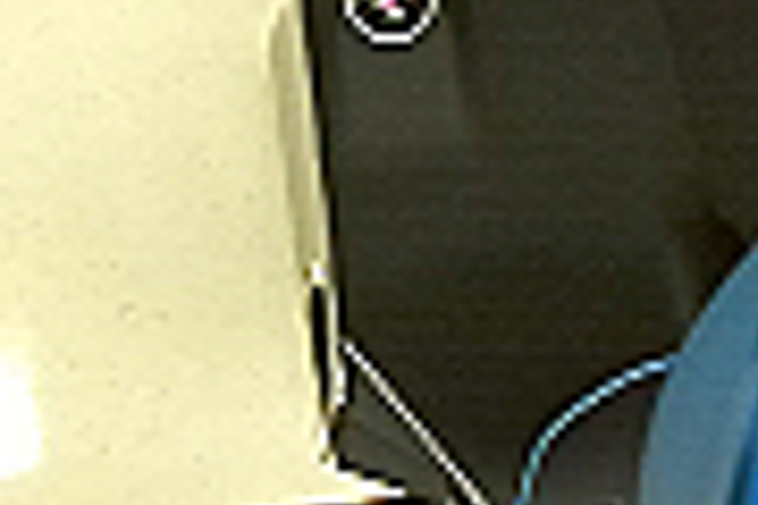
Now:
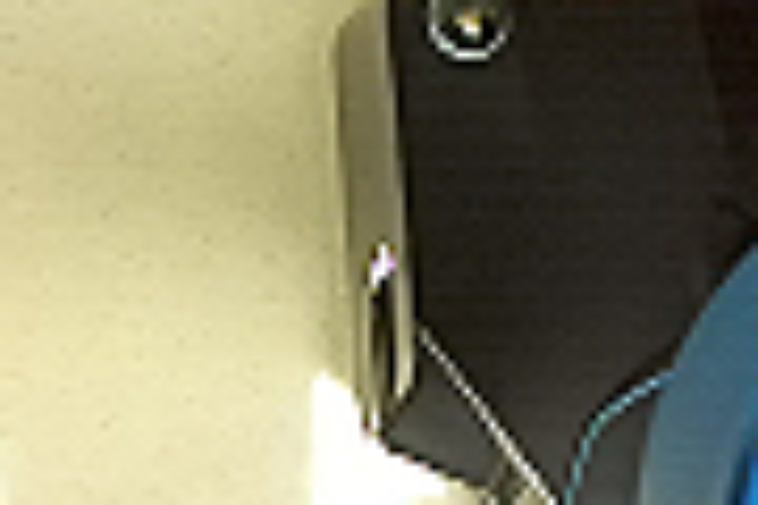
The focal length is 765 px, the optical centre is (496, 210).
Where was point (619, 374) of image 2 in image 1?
[576, 384]
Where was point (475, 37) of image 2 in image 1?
[399, 19]
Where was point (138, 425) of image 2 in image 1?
[107, 453]
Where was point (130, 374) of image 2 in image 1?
[96, 401]
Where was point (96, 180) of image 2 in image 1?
[49, 201]
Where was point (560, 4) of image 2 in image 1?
out of view
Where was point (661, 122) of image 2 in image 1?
[615, 99]
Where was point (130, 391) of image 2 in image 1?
[97, 418]
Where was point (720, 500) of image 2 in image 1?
on the gripper
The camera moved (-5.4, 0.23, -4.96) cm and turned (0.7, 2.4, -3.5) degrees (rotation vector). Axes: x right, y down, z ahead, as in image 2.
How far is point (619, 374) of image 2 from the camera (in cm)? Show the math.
Same point in image 1: (576, 384)
Lens distortion: small
Corrected for the turn = (576, 384) rotated by (-0.7, -2.4, 3.5) degrees = (533, 397)
Parallax in x = 533 - 619 = -86 px
Pixels from centre = 533 - 496 = 37 px
Depth = (focal length * move right - pixels from centre * move ahead) / parallax = (765 * (-5.4) - 37 * (-4.96)) / (-86) = (-4131 - (-183.52)) / (-86) = -3947.48 / (-86) = 45.9 cm
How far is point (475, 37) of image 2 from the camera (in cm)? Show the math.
Same point in image 1: (399, 19)
Lens distortion: small
Corrected for the turn = (399, 19) rotated by (-0.7, -2.4, 3.5) degrees = (378, 21)
Parallax in x = 378 - 475 = -97 px
Pixels from centre = 378 - 496 = -118 px
Depth = (focal length * move right - pixels from centre * move ahead) / parallax = (765 * (-5.4) - (-118) * (-4.96)) / (-97) = (-4131 - 585.28) / (-97) = -4716.28 / (-97) = 48.6 cm
